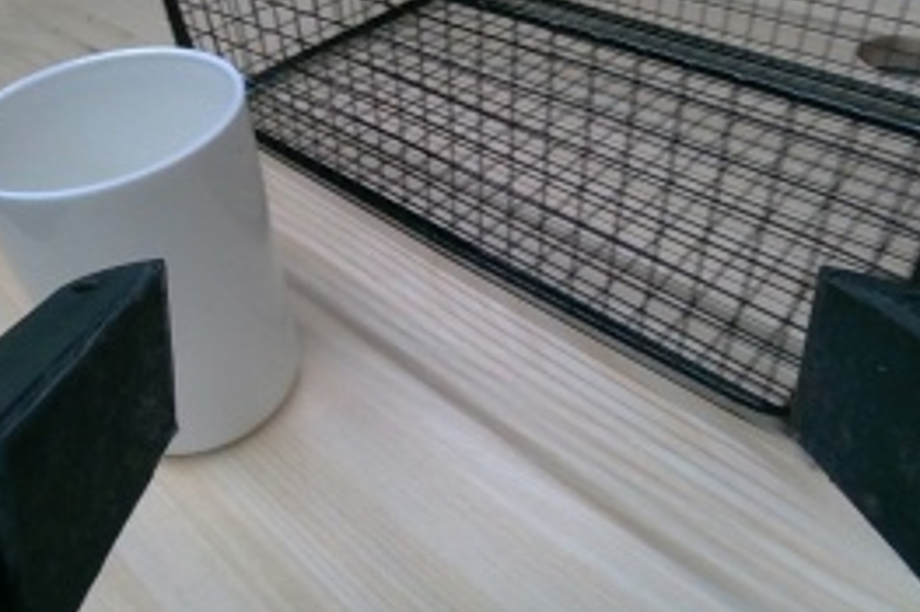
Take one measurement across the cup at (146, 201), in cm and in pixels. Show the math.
Actual span ≈ 11.7 cm
Opposite edges: (56, 64), (279, 403)
Span in the image = √((279 − 56)² + (403 − 64)²) = 406 px
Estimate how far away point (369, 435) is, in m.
0.230
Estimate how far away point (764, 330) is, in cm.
24.6
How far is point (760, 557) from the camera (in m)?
0.192
